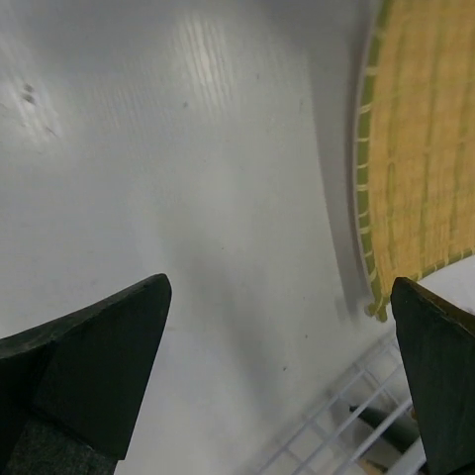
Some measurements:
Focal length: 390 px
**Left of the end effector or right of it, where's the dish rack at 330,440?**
Right, no doubt.

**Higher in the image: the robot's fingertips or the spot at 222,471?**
The robot's fingertips are higher in the image.

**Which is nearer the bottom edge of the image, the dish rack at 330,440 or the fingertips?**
The dish rack at 330,440 is nearer the bottom of the image than the fingertips.

